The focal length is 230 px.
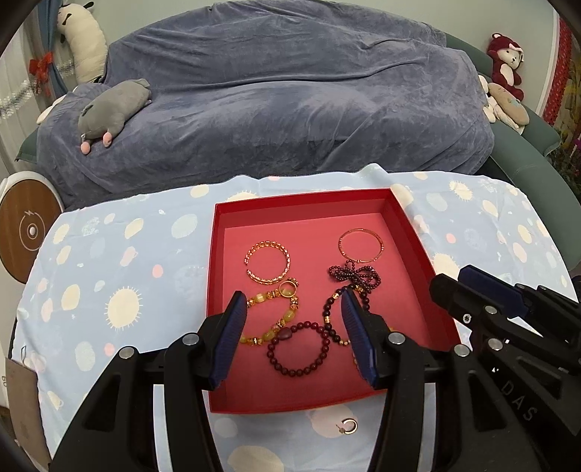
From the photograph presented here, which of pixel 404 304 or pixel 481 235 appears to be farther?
pixel 481 235

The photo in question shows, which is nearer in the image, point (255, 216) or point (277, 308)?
point (277, 308)

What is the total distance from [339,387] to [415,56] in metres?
1.415

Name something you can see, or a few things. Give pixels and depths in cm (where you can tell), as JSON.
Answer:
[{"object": "spotted blue cloth", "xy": [117, 253], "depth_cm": 29.0}, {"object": "small gold hoop earring", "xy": [348, 427]}, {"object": "dark red bead bracelet", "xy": [302, 348]}, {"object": "gold chain bangle", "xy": [268, 263]}, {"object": "dark bead necklace", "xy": [354, 278]}, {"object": "thin gold bangle", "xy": [362, 245]}]

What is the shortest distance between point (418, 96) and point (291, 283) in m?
1.049

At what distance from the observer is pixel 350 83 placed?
89.8cm

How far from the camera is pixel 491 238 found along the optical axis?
0.301 metres

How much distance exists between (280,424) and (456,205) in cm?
44.3

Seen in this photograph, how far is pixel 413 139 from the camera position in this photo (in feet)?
2.476

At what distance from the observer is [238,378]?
0.198m

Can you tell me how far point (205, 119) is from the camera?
27.35 inches

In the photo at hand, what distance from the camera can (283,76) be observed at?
888 millimetres

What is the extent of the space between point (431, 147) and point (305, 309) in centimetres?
89.3

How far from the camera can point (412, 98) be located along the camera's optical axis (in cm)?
78.2

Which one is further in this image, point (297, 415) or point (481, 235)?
point (481, 235)

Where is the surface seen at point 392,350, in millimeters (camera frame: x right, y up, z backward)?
(37, -42, -70)

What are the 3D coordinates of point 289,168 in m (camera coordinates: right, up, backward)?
(-0.005, 0.250, -0.824)

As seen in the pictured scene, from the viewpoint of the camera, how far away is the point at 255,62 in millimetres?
847
